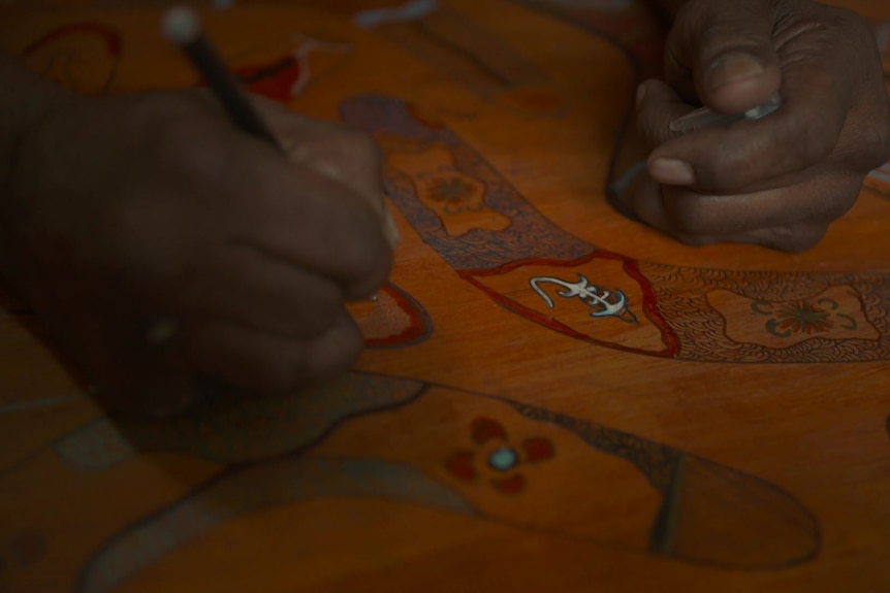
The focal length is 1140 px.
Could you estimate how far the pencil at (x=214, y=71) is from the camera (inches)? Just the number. 18.8
